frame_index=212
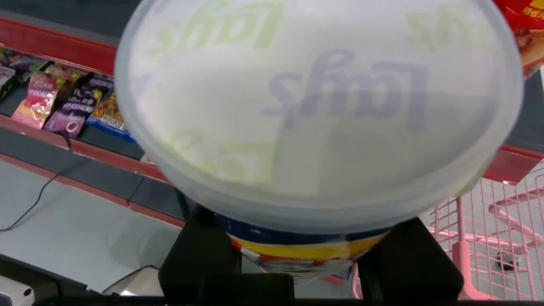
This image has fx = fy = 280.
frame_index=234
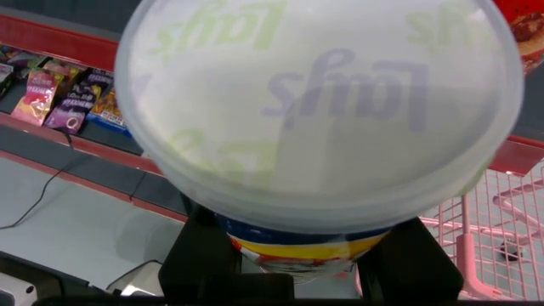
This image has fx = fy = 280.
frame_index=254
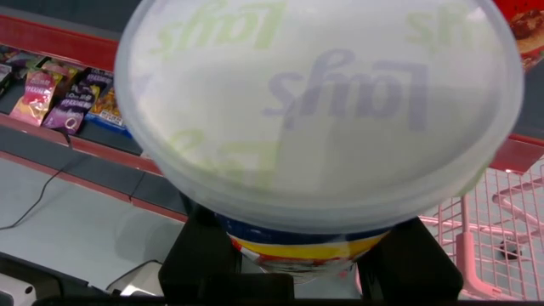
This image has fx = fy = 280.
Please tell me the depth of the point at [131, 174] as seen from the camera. Approximately 1.137 meters
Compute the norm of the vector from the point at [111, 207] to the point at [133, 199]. Approximately 0.134 meters
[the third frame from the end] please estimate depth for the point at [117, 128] Approximately 0.739 meters
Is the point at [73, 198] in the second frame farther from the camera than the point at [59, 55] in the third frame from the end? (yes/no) Yes
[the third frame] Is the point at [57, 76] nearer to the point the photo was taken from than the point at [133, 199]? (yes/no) Yes
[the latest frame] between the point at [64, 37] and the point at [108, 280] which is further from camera The point at [108, 280]
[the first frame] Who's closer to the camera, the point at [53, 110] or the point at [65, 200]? The point at [53, 110]
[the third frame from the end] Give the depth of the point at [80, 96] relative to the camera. Approximately 0.818 meters
